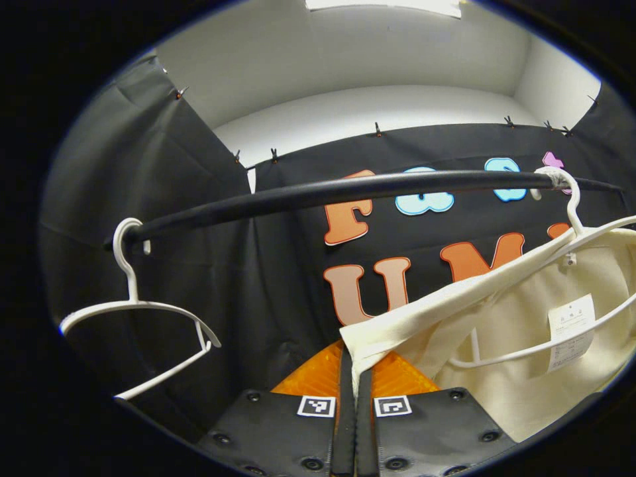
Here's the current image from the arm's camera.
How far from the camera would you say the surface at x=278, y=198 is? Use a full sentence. The z-distance from the camera to the surface at x=278, y=198 is 0.138 meters.
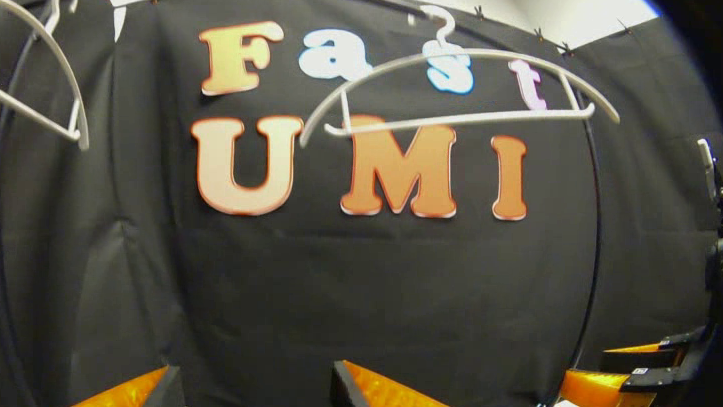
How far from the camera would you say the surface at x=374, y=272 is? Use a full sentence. The z-distance from the camera to the surface at x=374, y=272 is 0.918 meters.
